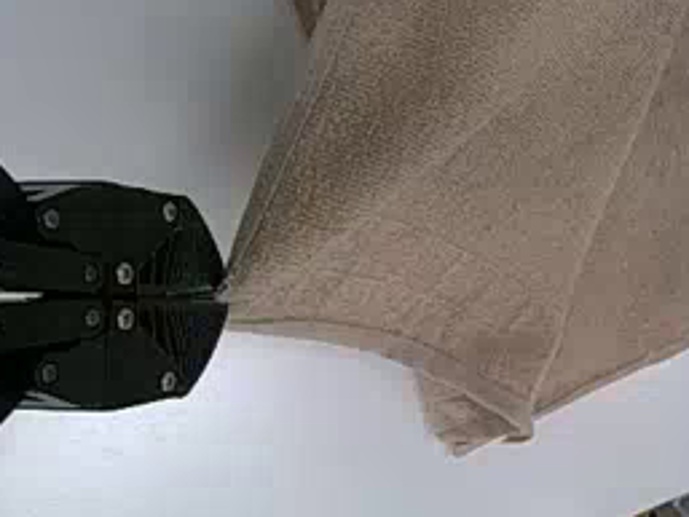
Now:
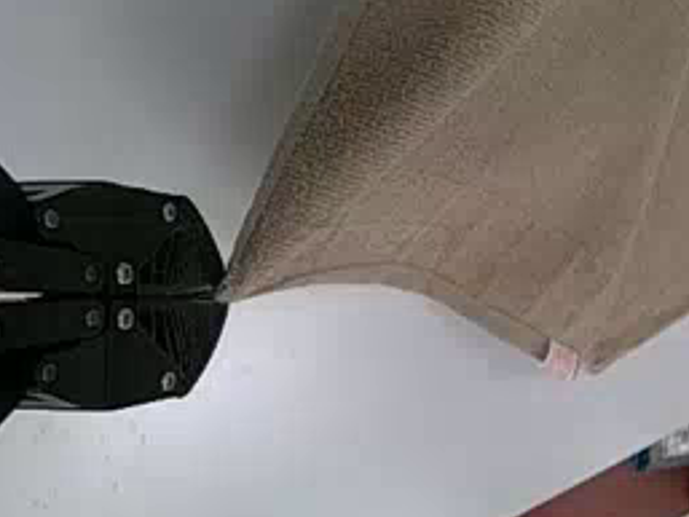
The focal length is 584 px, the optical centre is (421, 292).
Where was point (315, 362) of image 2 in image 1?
[184, 452]
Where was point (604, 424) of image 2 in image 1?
out of view
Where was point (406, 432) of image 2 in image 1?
out of view
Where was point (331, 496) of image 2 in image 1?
out of view
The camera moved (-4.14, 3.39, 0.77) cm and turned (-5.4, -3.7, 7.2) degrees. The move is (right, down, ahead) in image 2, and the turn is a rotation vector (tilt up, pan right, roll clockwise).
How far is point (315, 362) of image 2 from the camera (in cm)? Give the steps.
In image 1: (184, 452)
Lens distortion: small
Without the rotation = (184, 452) rotated by (5.4, 3.7, -7.2) degrees = (249, 416)
Parallax in x = 249 - 315 = -66 px
Pixels from centre = 249 - 421 = -172 px
Depth = (focal length * move right - pixels from centre * move ahead) / parallax = (584 * (-4.14) - (-172) * 0.77) / (-66) = (-2417.76 - (-132.44)) / (-66) = -2285.32 / (-66) = 34.6 cm
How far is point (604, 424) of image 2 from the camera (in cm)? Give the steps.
In image 1: out of view, so can't triangulate
Depth ≈ 48.8 cm
